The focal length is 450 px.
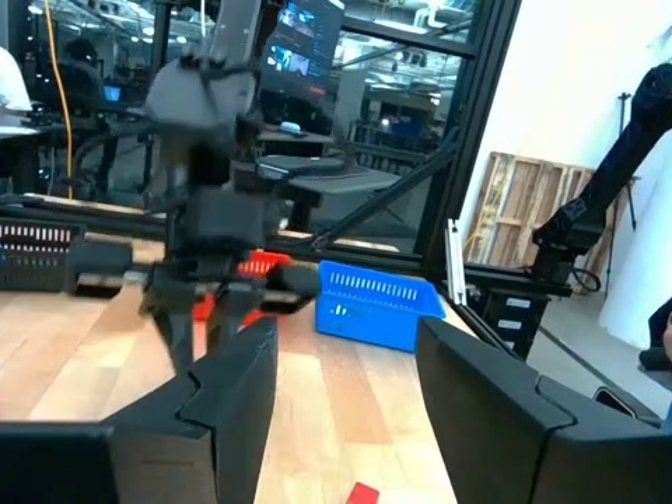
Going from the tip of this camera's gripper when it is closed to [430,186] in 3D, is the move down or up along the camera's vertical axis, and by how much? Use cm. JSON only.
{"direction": "up", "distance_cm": 13.3}

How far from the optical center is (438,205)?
0.787 m

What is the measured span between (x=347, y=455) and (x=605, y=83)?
340.6 centimetres

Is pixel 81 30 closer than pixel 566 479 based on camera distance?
No

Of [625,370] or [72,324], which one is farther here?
[625,370]

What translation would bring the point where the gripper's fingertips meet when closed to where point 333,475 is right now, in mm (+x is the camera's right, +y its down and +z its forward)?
(-4, 144, 222)

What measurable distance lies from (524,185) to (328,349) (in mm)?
3217

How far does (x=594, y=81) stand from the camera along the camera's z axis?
302.2cm

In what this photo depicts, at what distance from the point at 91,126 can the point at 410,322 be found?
102.62 inches

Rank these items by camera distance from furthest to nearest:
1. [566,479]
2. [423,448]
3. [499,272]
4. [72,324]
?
[499,272]
[72,324]
[423,448]
[566,479]

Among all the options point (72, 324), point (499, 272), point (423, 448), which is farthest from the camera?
point (499, 272)

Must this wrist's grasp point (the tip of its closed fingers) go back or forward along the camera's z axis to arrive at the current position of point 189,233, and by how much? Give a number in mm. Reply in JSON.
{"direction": "forward", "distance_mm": 178}

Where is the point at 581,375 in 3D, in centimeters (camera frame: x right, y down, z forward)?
(124.6, 63.2, 238.1)

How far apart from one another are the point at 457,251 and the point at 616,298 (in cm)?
288.2

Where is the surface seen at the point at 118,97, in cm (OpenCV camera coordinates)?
(-133.2, -94.6, 267.3)

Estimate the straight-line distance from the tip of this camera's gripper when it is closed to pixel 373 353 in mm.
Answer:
424

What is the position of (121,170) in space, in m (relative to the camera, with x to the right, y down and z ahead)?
(-1.263, -0.481, 2.571)

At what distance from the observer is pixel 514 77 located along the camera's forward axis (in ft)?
9.753

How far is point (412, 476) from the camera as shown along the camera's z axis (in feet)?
1.146

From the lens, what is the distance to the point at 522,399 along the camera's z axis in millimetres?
67

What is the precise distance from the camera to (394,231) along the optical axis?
0.877 metres

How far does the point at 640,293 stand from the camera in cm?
297.9

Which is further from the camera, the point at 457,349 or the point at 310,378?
the point at 310,378

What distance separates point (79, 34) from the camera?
100.31 inches

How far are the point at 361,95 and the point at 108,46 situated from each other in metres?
1.618

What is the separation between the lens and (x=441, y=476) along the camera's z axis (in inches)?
14.04

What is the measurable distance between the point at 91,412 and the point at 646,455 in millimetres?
376
